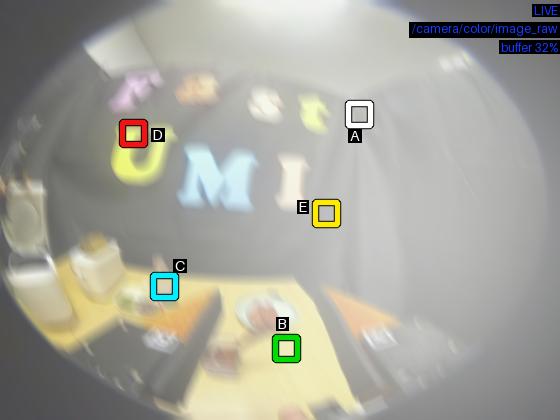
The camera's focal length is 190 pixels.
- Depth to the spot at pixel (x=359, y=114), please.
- The spot at pixel (x=359, y=114) sits about 43.3 inches away.
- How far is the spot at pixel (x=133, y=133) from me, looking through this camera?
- Looks like 25.6 inches.
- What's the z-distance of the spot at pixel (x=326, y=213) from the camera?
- Estimated at 38.6 inches.
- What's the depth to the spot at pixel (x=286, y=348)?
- It's roughly 13.8 inches from the lens.
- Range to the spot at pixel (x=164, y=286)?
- The spot at pixel (x=164, y=286) sits about 14.7 inches away.
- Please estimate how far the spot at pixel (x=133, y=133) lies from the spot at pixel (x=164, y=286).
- Approximately 33.2 inches.
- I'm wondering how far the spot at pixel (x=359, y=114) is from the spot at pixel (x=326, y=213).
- approx 34.5 inches
